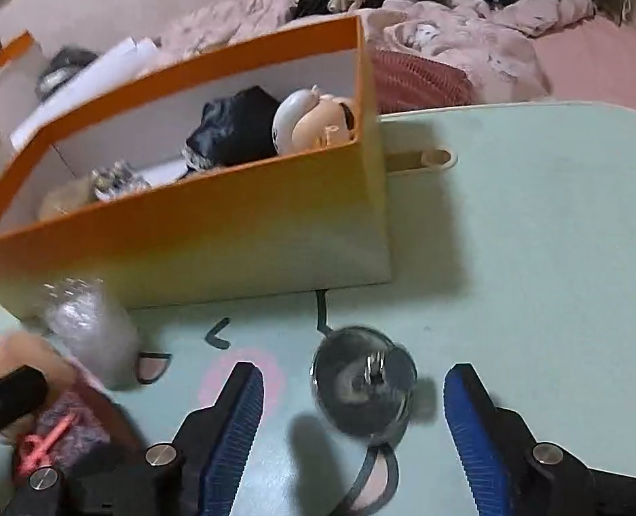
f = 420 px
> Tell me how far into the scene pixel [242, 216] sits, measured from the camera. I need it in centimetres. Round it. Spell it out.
fourteen centimetres
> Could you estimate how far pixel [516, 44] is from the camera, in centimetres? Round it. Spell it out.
forty-five centimetres
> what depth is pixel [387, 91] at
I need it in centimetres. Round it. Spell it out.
twenty-six centimetres
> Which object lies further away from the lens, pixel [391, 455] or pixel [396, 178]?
pixel [396, 178]
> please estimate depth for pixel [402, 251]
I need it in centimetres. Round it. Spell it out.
seventeen centimetres
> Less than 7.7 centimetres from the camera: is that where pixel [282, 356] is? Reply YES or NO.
NO
